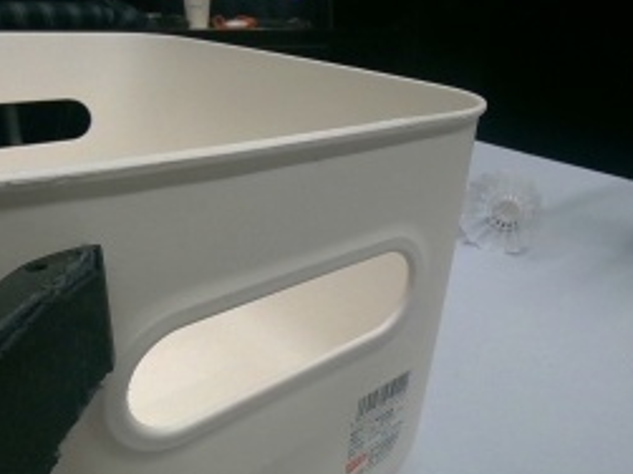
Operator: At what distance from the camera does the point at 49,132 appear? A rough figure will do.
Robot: Roughly 1.49 m.
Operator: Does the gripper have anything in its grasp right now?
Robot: No, it doesn't appear to be holding anything, though its dark finger is right by the side of the white bin.
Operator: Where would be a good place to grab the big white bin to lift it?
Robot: By its cut-out handles
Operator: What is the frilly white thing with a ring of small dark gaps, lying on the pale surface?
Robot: A shuttlecock
